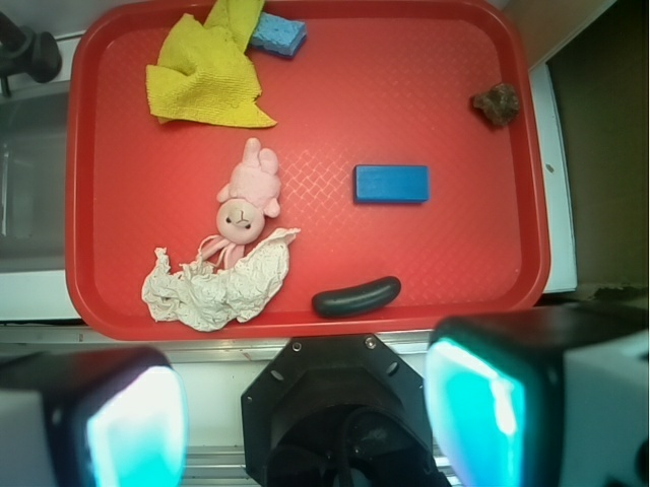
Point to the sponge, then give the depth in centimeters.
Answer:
[278, 35], 28.3 centimeters

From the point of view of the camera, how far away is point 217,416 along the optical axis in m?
0.29

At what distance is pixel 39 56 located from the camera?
28.3cm

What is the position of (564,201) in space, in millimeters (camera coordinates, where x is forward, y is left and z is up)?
(301, -241, 44)

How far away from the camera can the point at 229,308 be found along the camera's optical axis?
0.27 meters

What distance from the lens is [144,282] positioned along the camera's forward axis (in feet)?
0.96

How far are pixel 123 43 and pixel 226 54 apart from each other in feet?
0.38

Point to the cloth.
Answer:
[202, 81]

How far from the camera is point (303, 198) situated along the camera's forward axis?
292 millimetres

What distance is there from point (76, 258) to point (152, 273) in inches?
2.60

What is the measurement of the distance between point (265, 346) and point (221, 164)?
0.17 metres

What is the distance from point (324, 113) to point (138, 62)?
18.3 cm

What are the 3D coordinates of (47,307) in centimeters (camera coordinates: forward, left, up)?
(30.2, 24.9, -5.7)

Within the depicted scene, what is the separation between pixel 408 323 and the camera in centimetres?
27.6

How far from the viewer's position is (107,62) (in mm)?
301

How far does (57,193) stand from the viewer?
1.005ft
